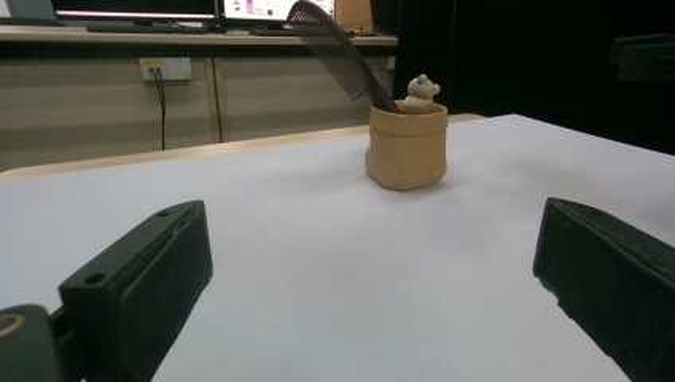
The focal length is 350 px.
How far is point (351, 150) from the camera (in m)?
0.443
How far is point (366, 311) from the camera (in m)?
0.204
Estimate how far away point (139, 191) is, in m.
0.321
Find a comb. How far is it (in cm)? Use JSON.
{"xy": [312, 24], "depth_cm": 31.9}
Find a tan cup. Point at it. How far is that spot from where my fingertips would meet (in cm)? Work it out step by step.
Where the fingertips would meet: at (367, 214), depth ≈ 11.4 cm
Tan cup: at (406, 163), depth ≈ 33.1 cm
Ahead = object depth − fingertip depth = 33.1 − 11.4 = 21.7 cm
Right of the fingertips ≈ 5.6 cm
Down from the fingertips ≈ -3.5 cm
Distance = √(ahead² + right² + down²) = √(21.7² + 5.6² + (-3.5)²) = 22.7 cm
